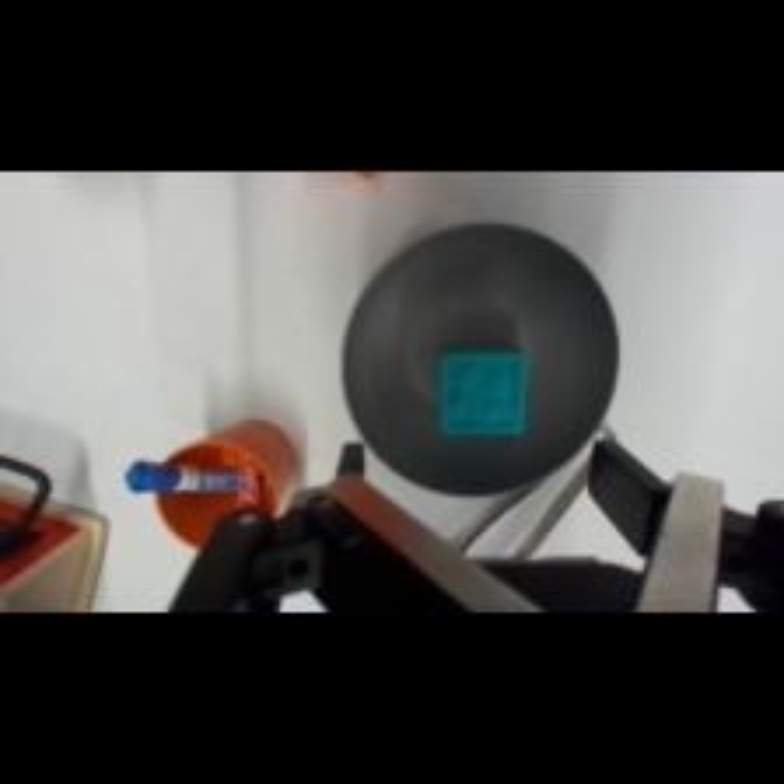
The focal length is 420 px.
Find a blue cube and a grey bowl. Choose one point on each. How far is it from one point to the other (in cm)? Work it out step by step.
Blue cube: pixel (477, 393), depth ≈ 27.9 cm
Grey bowl: pixel (390, 316), depth ≈ 30.1 cm
Offset across the image ≈ 8.0 cm
Depth offset = 30.1 − 27.9 = 2.2 cm
Distance = √(offset across the image² + depth offset²) = √(8.0² + 2.2²) = 8.3 cm
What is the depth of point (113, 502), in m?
0.354
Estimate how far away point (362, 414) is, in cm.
28.2
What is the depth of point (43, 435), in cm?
34.2
